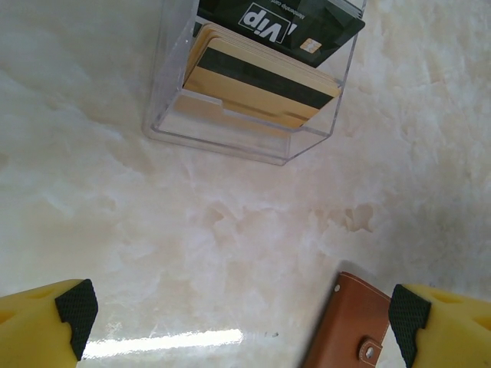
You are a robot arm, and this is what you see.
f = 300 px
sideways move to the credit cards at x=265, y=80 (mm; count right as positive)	12
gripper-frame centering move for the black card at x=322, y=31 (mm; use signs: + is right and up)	(45, 76)
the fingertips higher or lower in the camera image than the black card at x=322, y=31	lower
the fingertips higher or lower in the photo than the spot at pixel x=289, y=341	higher
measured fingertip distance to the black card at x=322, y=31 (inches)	6.0
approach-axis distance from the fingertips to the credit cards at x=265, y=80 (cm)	10.4
